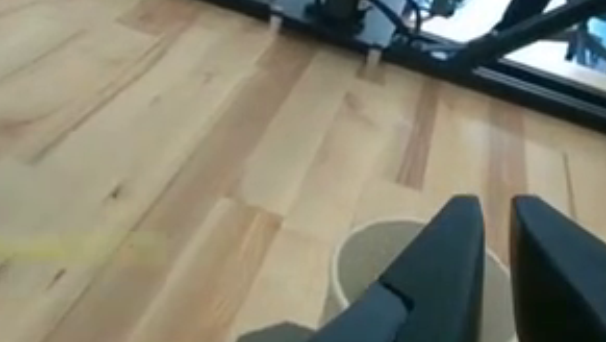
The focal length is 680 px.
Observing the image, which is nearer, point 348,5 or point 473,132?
point 473,132

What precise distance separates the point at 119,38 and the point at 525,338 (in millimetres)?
595

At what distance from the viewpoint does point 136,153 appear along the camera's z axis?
19.91 inches

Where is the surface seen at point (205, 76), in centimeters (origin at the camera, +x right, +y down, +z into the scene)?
(-8.3, -8.4, 61.7)

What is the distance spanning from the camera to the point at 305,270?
0.44m

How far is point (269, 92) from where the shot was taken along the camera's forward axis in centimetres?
61.7

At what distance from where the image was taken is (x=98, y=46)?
24.36 inches

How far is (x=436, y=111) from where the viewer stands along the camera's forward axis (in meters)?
0.66

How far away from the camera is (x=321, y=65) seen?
68.3 cm

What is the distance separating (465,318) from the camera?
6.7cm

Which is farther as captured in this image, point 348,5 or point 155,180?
point 348,5

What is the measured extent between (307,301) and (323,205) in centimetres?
9.6

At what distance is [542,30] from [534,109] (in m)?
0.09

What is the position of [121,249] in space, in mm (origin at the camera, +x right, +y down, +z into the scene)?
(-103, 44, 428)

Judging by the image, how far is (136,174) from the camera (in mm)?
486

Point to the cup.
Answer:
(382,261)

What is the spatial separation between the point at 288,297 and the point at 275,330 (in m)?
0.03

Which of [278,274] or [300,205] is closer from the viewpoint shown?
[278,274]
